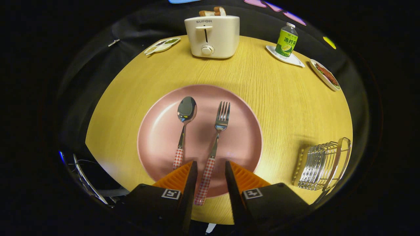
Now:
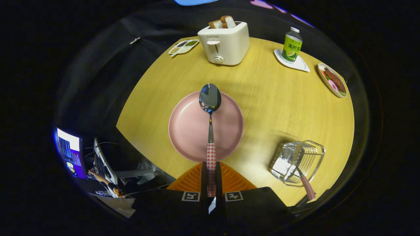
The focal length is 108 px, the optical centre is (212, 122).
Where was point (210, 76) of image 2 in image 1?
[195, 71]
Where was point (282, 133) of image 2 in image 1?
[300, 136]
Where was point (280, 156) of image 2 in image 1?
[308, 165]
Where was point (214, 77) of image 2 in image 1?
[201, 73]
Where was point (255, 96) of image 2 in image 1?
[260, 92]
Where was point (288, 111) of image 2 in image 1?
[299, 109]
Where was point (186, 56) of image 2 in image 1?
[165, 54]
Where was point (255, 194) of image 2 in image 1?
on the gripper
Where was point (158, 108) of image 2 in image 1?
[126, 117]
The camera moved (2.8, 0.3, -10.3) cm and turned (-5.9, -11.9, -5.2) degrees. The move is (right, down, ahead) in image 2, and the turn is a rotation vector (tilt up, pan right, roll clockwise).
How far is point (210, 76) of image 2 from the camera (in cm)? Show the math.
Same point in image 1: (195, 71)
Lens distortion: too large to triangulate
Estimated depth ≈ 32.9 cm
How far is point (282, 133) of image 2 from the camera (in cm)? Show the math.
Same point in image 1: (300, 136)
Lens distortion: too large to triangulate
Estimated depth ≈ 22.9 cm
